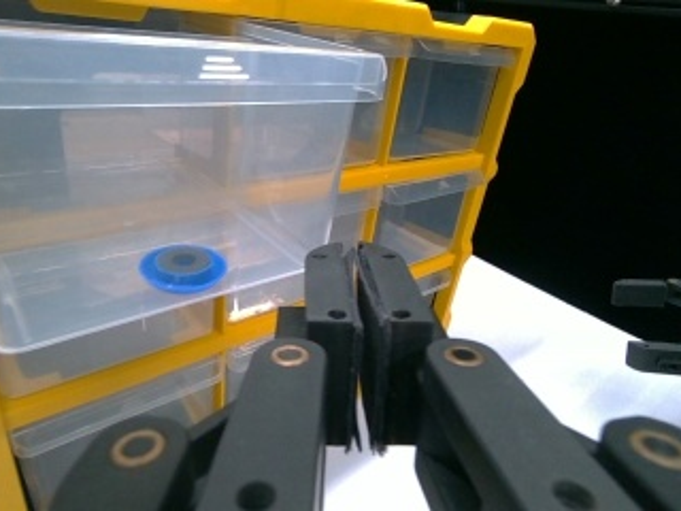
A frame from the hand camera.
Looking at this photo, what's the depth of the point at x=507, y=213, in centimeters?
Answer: It's about 132.5 cm away.
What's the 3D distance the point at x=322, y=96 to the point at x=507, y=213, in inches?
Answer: Roughly 50.7 in in a straight line.
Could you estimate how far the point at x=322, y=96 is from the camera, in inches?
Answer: Around 5.0 in.
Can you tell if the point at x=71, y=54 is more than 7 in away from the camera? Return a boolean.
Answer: false
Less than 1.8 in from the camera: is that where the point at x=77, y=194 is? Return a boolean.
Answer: false
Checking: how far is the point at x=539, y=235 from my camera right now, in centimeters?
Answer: Estimated at 126.2 cm.
